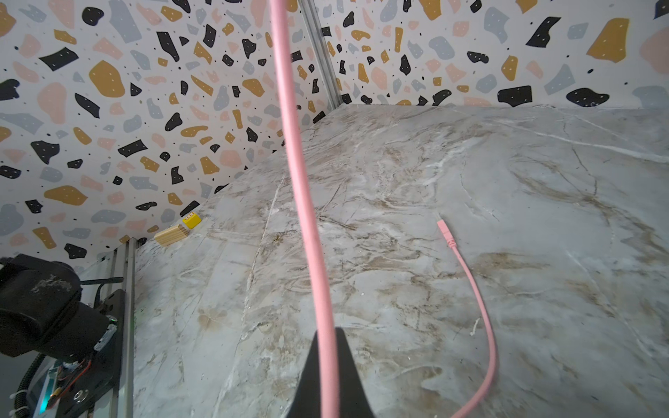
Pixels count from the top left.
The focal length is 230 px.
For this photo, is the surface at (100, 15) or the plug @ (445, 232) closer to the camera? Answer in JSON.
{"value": "plug @ (445, 232)"}

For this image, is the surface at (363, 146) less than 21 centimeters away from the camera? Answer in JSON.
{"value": false}

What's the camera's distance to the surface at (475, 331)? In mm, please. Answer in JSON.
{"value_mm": 207}

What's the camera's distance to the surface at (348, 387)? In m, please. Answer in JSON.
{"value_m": 0.065}

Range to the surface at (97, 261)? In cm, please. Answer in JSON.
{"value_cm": 58.1}

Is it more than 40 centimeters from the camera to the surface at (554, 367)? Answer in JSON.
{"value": false}

